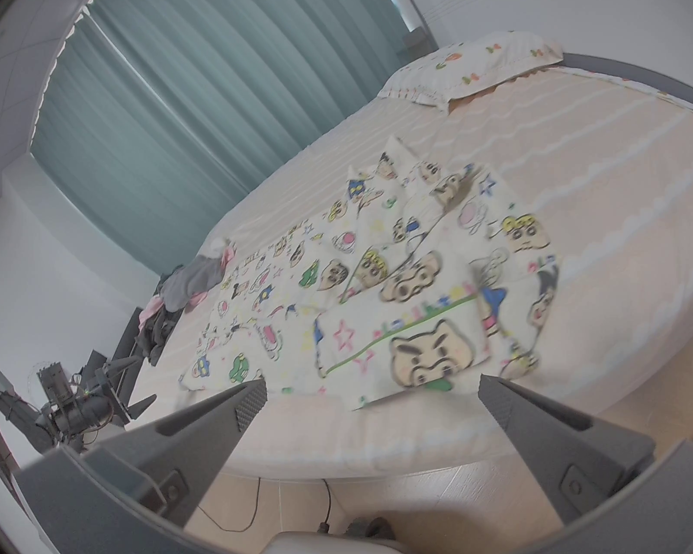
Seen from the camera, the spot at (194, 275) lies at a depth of 648 millimetres.
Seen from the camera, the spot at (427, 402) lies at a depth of 149 millimetres.
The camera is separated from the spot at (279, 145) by 1461 millimetres.
